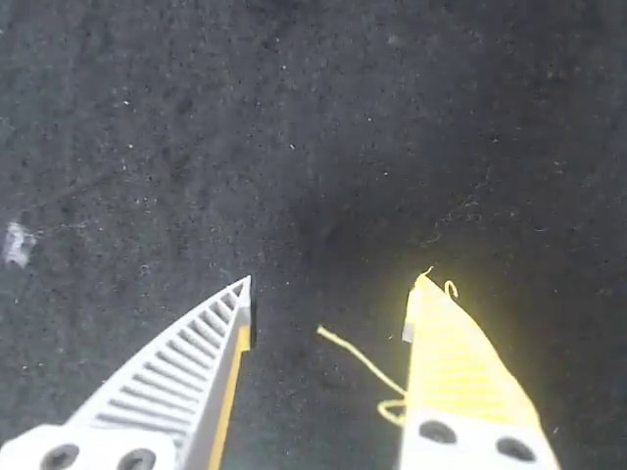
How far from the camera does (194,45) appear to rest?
0.493ft

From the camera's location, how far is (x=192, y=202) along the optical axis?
156 mm

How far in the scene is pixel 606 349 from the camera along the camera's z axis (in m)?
0.167

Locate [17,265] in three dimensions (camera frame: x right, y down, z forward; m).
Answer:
(-0.100, 0.013, 0.159)

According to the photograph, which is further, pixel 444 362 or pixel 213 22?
pixel 213 22

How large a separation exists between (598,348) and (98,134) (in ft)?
0.646

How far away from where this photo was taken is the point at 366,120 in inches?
6.06

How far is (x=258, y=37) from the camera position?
150 millimetres

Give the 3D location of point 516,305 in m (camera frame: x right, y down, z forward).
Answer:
(0.080, 0.028, 0.164)

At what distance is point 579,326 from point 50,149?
20.0cm

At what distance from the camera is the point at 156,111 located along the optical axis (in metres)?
0.153

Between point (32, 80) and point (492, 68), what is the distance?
15.6 centimetres

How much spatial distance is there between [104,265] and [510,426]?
136 mm

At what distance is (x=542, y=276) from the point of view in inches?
6.40

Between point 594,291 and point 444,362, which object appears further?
point 594,291

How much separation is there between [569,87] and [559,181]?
32 millimetres

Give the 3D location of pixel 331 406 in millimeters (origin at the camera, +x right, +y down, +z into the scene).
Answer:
(12, 67, 167)

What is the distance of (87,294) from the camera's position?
0.160m

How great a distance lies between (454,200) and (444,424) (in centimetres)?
9.8

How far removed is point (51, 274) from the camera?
15.9 cm

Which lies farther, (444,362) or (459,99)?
(459,99)
